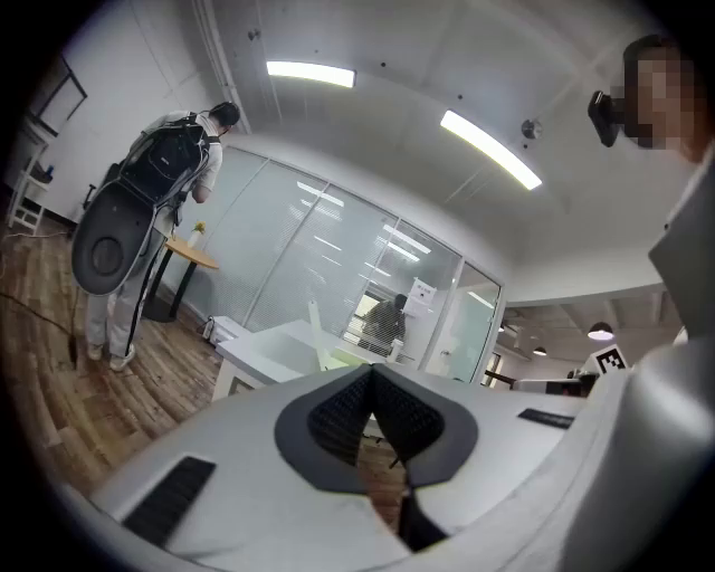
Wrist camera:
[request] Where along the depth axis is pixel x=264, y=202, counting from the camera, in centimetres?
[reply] 185.2 centimetres
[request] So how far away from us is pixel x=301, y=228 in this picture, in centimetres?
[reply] 189.1 centimetres
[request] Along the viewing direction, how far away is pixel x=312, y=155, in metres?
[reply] 2.053 metres
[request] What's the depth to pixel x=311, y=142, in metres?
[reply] 2.072 metres
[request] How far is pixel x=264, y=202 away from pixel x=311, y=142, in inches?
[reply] 48.2 inches
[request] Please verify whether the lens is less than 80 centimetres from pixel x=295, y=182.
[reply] No
